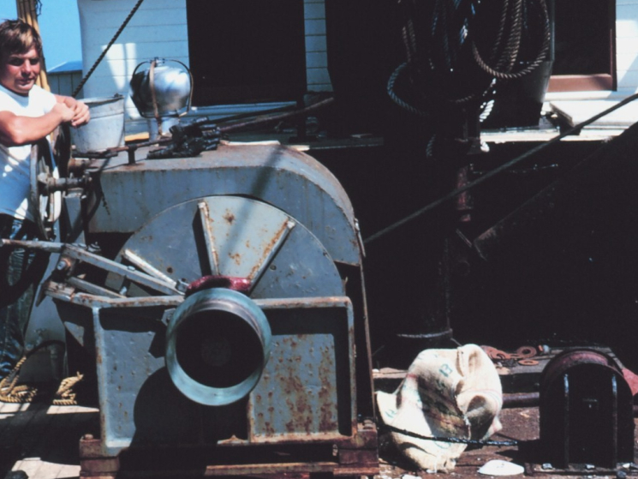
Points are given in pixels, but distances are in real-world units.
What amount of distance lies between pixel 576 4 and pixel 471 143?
2.95 m

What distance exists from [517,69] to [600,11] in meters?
3.11

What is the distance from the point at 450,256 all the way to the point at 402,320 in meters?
0.54

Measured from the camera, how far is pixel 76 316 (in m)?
5.07

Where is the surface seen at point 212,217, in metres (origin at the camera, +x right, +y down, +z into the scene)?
(-0.50, -0.11, 5.01)

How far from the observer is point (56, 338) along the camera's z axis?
6929 millimetres

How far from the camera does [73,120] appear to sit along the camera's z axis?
533 centimetres

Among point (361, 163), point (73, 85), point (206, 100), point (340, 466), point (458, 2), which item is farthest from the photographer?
point (73, 85)

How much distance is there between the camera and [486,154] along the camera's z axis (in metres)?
7.58

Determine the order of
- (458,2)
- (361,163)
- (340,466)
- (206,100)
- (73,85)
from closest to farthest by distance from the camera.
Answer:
(340,466)
(458,2)
(361,163)
(206,100)
(73,85)

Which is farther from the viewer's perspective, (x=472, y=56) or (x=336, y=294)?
(x=472, y=56)

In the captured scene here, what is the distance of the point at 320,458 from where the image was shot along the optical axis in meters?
5.03

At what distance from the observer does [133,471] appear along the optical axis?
491cm

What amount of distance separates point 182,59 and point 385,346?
3298 millimetres

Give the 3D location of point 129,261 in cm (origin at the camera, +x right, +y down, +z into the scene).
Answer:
(-91, 11, 502)

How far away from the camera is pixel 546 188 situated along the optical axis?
6222mm

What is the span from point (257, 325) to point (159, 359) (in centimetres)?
56

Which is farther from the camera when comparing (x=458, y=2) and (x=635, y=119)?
(x=635, y=119)

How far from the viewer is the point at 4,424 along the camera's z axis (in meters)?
6.28

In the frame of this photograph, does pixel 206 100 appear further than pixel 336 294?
Yes

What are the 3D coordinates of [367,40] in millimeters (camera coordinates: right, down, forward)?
(361, -1482, 7951)

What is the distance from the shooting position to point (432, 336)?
6986 mm

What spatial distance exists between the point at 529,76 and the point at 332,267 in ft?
11.8
